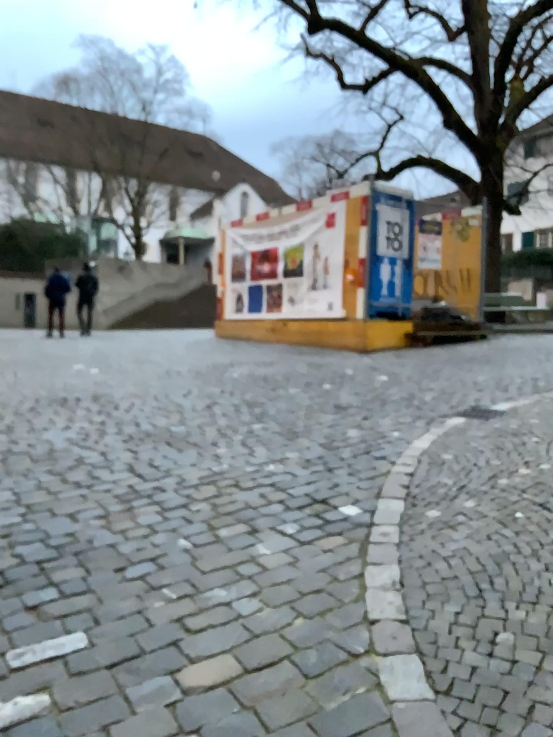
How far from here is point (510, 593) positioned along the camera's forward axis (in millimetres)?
2531

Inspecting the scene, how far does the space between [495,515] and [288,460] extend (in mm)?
1543

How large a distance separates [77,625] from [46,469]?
2.05 m

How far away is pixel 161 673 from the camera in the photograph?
2.04 metres

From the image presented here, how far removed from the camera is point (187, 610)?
2432 millimetres

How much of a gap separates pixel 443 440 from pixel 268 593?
2.55 meters

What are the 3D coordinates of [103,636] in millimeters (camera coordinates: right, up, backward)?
(-621, -999, -2246)

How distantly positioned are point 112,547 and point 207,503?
71cm

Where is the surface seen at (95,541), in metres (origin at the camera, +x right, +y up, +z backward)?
(-0.89, -0.89, -3.06)

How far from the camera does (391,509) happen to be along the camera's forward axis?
347cm

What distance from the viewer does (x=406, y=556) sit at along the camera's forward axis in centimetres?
291

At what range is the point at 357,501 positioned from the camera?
3623mm

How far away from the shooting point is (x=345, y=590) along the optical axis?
263 cm

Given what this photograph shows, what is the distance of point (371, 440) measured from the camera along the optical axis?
15.9 feet

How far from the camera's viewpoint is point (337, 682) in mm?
2033

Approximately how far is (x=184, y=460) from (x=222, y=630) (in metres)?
2.17

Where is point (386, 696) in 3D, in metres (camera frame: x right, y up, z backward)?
(0.35, -1.07, -1.97)
